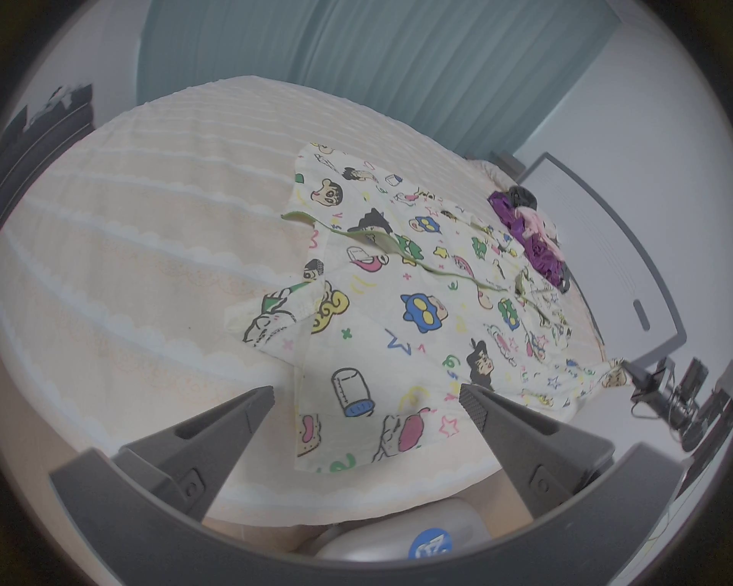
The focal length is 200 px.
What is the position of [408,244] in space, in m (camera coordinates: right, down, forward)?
(0.053, -0.060, 0.239)

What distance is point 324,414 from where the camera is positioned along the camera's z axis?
110mm

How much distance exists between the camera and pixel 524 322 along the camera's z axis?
26.6 centimetres

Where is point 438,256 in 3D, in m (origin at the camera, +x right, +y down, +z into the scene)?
(0.095, -0.048, 0.248)

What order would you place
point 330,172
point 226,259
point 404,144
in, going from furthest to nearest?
point 404,144
point 330,172
point 226,259

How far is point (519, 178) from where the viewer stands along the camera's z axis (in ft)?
3.826

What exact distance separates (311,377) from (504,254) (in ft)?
1.419

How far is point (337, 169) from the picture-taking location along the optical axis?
0.907 feet

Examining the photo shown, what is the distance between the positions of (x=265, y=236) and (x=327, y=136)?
354 mm

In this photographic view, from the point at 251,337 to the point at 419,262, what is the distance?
0.180 m

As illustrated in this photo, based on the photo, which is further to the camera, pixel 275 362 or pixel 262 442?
pixel 275 362

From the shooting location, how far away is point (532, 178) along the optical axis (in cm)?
107.2

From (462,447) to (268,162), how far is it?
396 mm

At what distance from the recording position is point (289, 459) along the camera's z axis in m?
0.089

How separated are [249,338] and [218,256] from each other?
0.079m

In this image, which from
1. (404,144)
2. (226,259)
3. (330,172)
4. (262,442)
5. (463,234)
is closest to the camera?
(262,442)

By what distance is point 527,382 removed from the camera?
0.666ft

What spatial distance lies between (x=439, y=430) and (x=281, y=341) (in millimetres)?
135

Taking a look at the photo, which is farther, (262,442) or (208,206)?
(208,206)

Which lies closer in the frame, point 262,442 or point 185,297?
point 262,442

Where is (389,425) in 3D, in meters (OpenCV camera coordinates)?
(0.016, 0.091, 0.119)

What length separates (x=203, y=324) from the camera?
11.1 centimetres

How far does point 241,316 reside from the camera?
0.124 m
